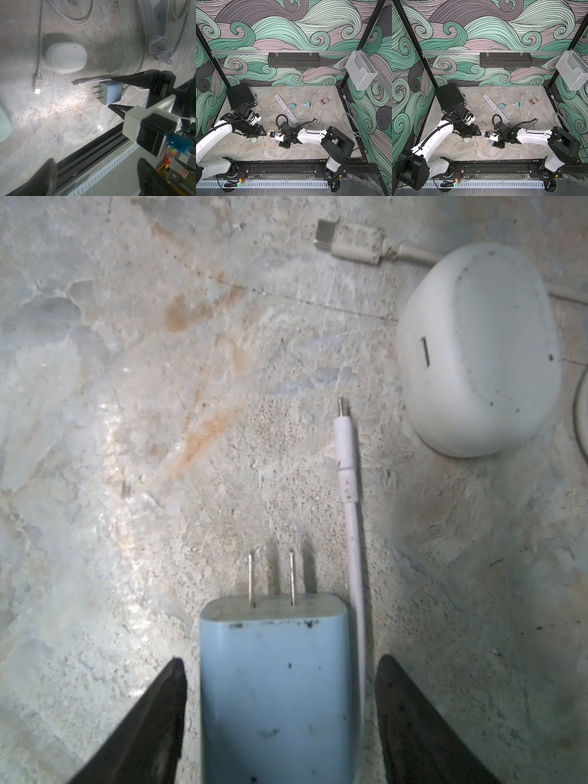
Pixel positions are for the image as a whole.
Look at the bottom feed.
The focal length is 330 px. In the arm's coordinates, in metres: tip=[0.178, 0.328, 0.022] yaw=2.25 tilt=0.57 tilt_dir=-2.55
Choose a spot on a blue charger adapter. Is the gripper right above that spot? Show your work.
Blue charger adapter: at (273, 705)
Going straight down, the gripper lands at: (275, 675)
Gap right in the image ≈ -0.001 m
Gap up in the image ≈ -0.004 m
Image right, in the arm's axes = (cos(yaw), sin(yaw)) = (cos(2.25), sin(2.25)) = (-0.628, 0.778)
Image up, in the arm's axes = (-sin(yaw), cos(yaw)) = (-0.778, -0.628)
Move = gap right * image right + gap up * image up = -0.001 * (-0.628, 0.778) + (-0.004) * (-0.778, -0.628) = (0.004, 0.002) m
Goal = tip + move = (0.178, 0.328) + (0.004, 0.002) = (0.182, 0.330) m
Distance to move = sqrt(0.004^2 + 0.002^2) = 0.004 m
Lined up (within 0.02 m)? 0.004 < 0.02, so yes
